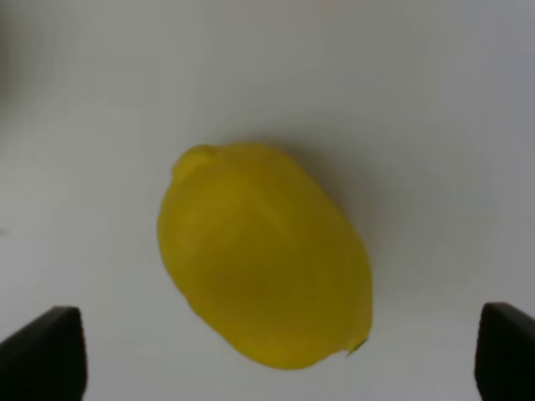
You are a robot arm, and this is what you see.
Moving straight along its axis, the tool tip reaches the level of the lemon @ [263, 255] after 4.7 centimeters.
